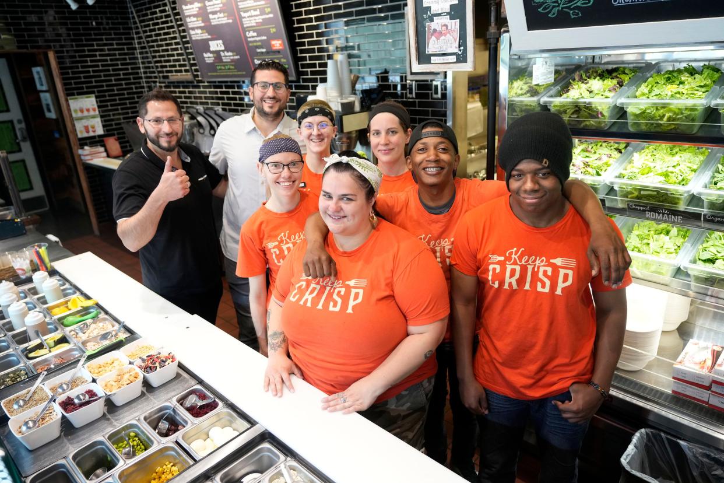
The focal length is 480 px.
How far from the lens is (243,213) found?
3117mm

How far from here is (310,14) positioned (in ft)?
16.0

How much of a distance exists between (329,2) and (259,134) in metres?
2.25

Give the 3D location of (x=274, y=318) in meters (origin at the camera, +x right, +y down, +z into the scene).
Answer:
(-0.38, 0.33, 2.07)

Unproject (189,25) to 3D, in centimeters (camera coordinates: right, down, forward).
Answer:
(-221, -276, 620)

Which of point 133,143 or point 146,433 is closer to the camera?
point 146,433

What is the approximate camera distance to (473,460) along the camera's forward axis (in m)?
2.51

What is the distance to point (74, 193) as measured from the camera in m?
7.68

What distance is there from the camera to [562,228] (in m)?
1.75

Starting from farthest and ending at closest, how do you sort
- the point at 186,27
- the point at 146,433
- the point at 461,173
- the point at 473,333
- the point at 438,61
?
the point at 186,27 > the point at 461,173 > the point at 438,61 > the point at 473,333 > the point at 146,433

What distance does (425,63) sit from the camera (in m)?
3.24

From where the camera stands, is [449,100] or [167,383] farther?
[449,100]

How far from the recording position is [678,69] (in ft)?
7.61

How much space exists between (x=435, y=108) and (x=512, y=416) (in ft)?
9.23

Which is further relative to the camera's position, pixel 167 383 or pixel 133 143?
pixel 133 143

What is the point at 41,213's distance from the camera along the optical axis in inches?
309

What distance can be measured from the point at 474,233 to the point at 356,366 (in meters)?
0.68

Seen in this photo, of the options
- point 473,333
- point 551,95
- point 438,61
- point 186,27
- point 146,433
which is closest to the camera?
point 146,433

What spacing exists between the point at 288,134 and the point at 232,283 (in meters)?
1.05

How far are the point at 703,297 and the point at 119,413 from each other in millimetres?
2502

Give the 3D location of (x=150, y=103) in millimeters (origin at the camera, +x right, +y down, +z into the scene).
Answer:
(-1135, -738, 2586)

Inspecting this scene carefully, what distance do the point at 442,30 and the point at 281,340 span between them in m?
2.21

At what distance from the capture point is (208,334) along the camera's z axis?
7.38 ft
